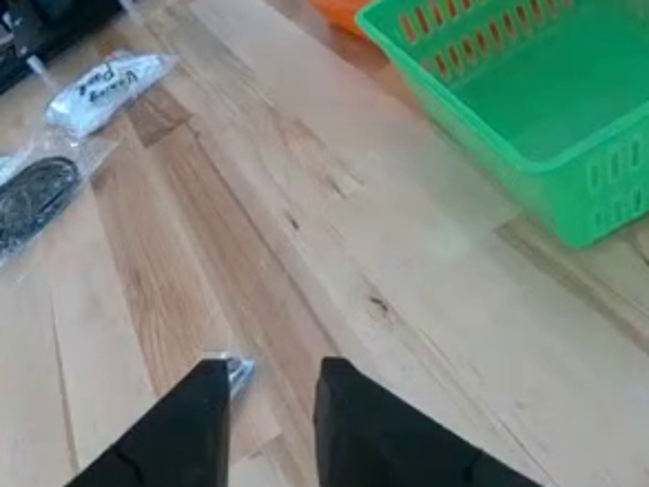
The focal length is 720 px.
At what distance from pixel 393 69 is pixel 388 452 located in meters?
0.35

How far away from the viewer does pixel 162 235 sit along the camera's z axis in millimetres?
390

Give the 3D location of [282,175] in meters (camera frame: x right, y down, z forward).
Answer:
(-0.024, -0.036, 0.385)

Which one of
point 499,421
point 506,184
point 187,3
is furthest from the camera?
point 187,3

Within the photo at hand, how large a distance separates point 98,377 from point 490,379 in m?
0.18

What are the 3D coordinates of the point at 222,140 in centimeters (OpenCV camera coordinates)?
(-6.3, -6.2, 43.3)

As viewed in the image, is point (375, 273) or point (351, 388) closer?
point (351, 388)

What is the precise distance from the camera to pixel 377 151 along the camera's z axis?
0.36 metres

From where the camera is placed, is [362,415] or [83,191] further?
[83,191]

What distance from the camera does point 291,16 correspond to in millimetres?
510

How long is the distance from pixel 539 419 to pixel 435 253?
0.09m

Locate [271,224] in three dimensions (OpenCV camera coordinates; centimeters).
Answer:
(-2.8, -0.9, 35.9)

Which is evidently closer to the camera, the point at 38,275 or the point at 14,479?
the point at 14,479

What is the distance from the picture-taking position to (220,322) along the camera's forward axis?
32.5 centimetres

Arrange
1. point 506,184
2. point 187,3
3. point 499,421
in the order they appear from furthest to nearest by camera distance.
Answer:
point 187,3 > point 506,184 > point 499,421

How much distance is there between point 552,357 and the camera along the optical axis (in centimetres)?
25.1

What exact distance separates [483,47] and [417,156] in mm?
63

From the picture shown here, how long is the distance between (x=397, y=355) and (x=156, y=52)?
1.293 feet

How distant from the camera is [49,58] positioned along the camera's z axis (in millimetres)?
675

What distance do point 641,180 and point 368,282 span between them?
0.11 meters

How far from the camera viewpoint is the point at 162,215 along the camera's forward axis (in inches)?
15.91

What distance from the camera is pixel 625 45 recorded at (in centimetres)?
33.9

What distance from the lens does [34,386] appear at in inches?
13.58
